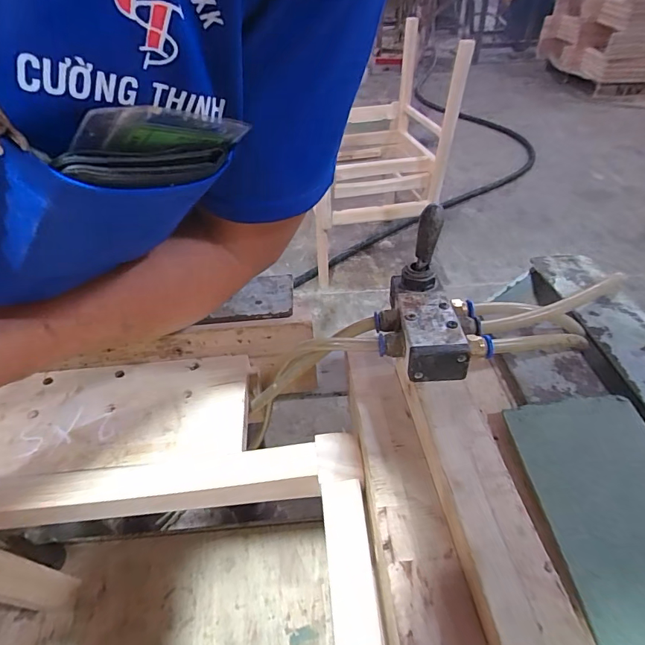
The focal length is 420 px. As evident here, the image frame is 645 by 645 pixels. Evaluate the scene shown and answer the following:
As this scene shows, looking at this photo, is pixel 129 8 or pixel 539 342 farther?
pixel 539 342

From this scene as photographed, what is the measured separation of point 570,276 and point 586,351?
0.322 ft

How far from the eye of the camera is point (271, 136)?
241mm

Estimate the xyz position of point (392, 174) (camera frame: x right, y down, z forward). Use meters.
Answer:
(0.260, -0.552, 1.586)

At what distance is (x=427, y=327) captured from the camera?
0.985ft

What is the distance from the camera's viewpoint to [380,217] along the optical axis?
63.91 inches

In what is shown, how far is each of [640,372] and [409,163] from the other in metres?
1.347

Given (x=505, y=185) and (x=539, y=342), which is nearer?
(x=539, y=342)

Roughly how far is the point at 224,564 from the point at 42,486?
416mm

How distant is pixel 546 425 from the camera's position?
292 millimetres

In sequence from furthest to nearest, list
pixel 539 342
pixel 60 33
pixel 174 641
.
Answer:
1. pixel 174 641
2. pixel 539 342
3. pixel 60 33

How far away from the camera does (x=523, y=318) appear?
0.357 m

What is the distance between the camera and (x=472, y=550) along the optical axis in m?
0.207

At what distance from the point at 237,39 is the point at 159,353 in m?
0.301

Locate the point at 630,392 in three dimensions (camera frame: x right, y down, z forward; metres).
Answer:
(0.223, 0.051, 0.308)

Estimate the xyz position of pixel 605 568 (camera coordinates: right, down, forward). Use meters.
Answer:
(0.154, 0.134, 0.231)

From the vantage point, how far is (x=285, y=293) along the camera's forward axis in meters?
0.419

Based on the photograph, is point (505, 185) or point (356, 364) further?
point (505, 185)

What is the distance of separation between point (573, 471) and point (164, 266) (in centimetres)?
30.0

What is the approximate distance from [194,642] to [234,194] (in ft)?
2.054

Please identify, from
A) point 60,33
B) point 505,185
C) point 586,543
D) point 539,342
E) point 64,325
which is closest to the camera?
point 60,33

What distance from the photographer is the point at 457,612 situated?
0.204 m

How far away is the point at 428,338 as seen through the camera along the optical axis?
289 millimetres
